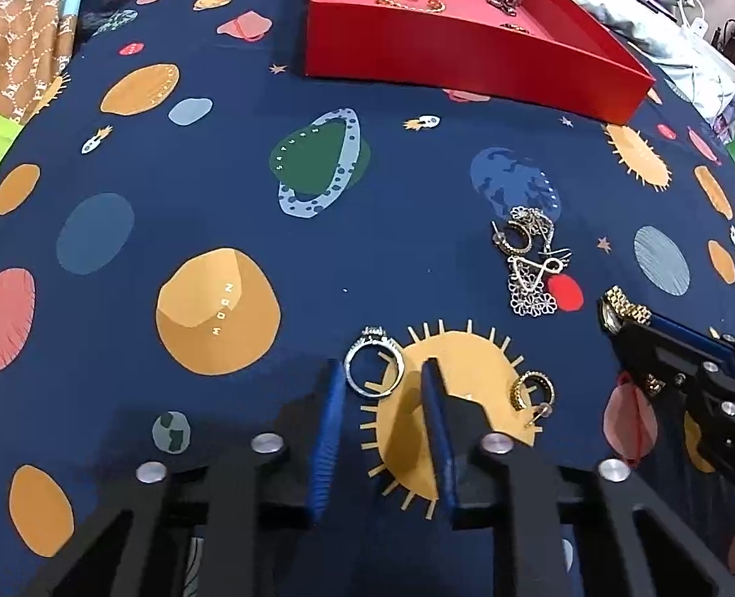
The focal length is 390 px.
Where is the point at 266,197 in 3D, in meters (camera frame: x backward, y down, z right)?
(-0.156, -0.042, -0.043)

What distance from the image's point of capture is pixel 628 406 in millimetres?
138

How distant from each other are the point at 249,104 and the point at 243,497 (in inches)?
7.35

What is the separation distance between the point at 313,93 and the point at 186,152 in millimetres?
78

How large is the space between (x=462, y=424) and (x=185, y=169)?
15.4 centimetres

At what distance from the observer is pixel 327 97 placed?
19.1 cm

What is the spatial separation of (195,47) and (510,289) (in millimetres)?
247

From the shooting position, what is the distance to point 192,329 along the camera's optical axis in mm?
128

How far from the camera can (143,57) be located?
197 millimetres

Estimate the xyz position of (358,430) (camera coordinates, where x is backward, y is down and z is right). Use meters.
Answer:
(-0.122, 0.043, -0.003)

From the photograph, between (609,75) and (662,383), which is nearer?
(662,383)

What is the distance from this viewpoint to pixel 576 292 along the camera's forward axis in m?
0.160

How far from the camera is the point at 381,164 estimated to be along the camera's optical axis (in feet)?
0.570

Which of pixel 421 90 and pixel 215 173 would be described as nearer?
pixel 215 173

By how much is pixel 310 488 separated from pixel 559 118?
0.835 ft

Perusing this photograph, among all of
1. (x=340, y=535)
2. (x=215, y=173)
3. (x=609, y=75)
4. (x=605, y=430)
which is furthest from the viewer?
(x=609, y=75)

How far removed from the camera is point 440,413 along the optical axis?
95 millimetres

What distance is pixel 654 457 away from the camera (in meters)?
0.128

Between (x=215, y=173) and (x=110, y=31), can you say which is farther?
(x=110, y=31)

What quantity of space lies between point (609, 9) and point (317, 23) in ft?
1.607

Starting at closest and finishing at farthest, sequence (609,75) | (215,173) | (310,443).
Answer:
1. (310,443)
2. (215,173)
3. (609,75)

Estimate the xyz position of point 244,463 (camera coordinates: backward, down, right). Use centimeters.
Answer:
(-7.2, 3.4, -2.5)

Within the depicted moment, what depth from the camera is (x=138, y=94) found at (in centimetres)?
17.8
